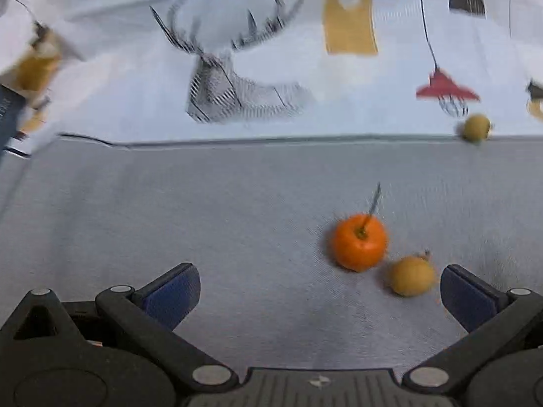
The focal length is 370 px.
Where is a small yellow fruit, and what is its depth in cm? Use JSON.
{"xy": [412, 276], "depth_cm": 23.7}
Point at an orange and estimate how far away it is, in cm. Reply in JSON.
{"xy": [360, 241], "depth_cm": 24.8}
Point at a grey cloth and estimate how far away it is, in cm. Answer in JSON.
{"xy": [183, 204], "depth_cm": 27.8}
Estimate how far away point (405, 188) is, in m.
0.31
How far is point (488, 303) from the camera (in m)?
0.10
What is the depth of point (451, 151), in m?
0.34
